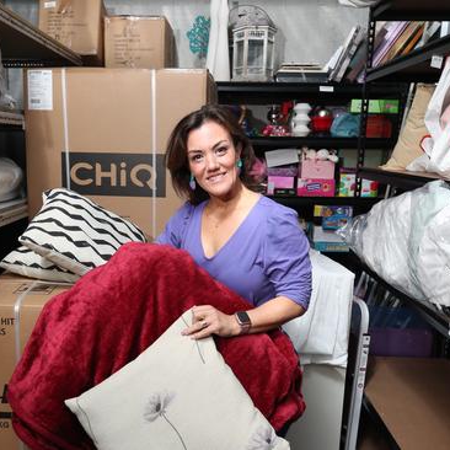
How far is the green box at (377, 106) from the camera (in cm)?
267.0
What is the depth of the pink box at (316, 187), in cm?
277.7
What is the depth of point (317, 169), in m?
2.760
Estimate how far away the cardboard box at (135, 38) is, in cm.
225.8
